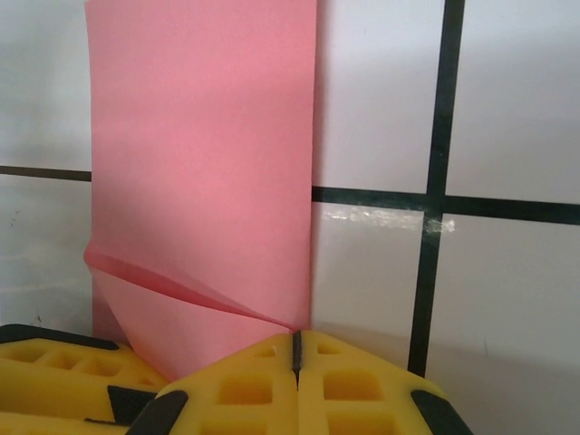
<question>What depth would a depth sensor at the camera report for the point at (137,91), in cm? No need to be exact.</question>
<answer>12 cm</answer>
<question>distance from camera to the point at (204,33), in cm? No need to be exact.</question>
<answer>10 cm</answer>
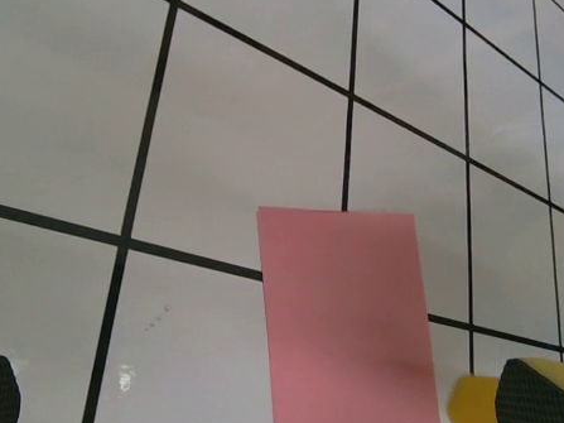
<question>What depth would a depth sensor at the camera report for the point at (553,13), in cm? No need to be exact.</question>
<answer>44 cm</answer>
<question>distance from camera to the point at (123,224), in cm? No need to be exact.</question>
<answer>17 cm</answer>
